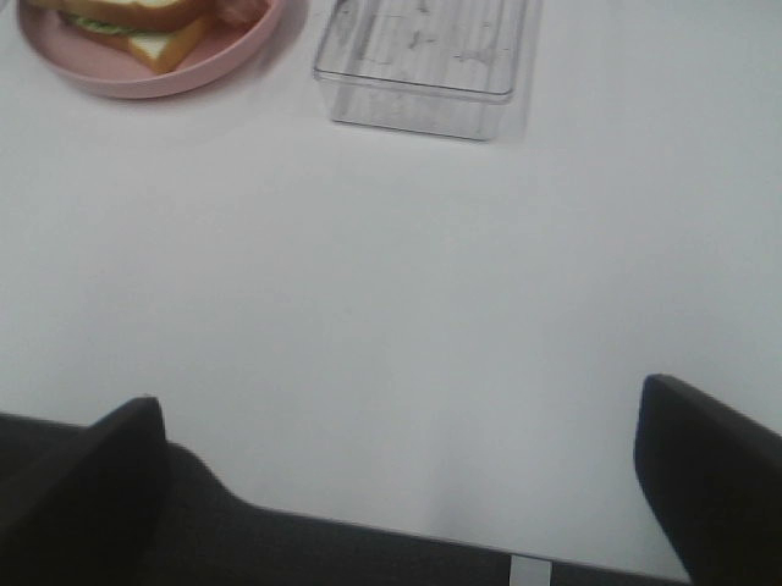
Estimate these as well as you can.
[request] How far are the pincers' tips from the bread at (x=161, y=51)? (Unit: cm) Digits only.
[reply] 41.1
